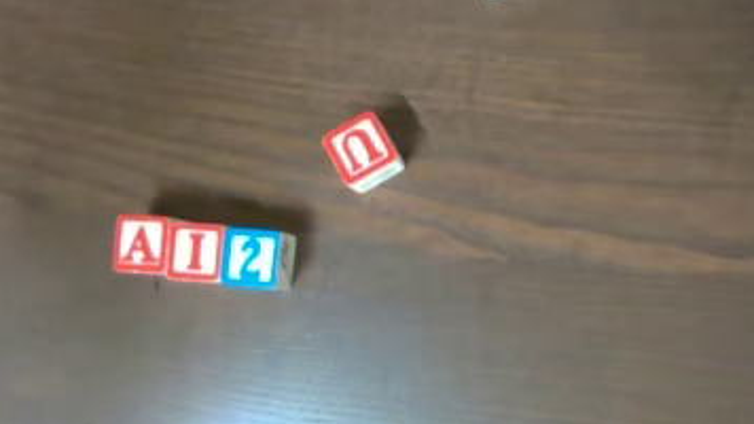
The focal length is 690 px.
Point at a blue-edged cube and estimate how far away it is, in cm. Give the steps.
Pixel: (257, 257)
Edge pixels: (256, 287), (261, 229)
Span in pixels = √((261 − 256)² + (287 − 229)²) = 58 px
True span ≈ 2.9 cm
Depth = focal length × true span / span in pixels = 690 × 2.9 / 58 = 34.5 cm
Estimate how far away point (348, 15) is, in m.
0.392
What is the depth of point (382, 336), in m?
0.376
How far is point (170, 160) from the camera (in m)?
0.396
